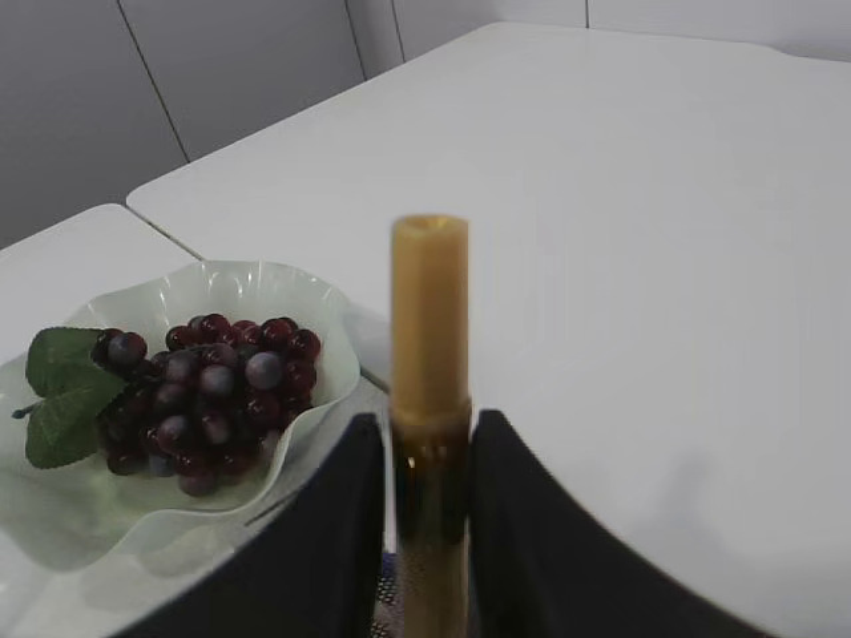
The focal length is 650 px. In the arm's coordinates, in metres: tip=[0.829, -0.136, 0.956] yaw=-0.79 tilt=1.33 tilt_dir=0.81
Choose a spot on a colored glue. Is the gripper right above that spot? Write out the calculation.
Colored glue: at (428, 398)
Going straight down, the gripper lands at: (422, 431)
Gap right in the picture ≈ 0.004 m
Gap up in the picture ≈ -0.010 m, ignoring height (the point only appears above the landing spot because of the viewpoint)
Picture right, in the arm's axes = (cos(yaw), sin(yaw)) = (cos(-0.79), sin(-0.79)) = (0.704, -0.710)
Picture up, in the arm's axes = (-sin(yaw), cos(yaw)) = (0.710, 0.704)
Move = gap right × picture right + gap up × picture up = 0.004 × (0.704, -0.710) + (-0.010) × (0.710, 0.704) = (-0.004, -0.010) m
New position = tip + move = (0.829, -0.136) + (-0.004, -0.010) = (0.825, -0.146) m
Length of the move = √((-0.004)² + (-0.010)²) = 0.011 m
Lined up (within 0.02 m)? 0.011 < 0.02, so yes
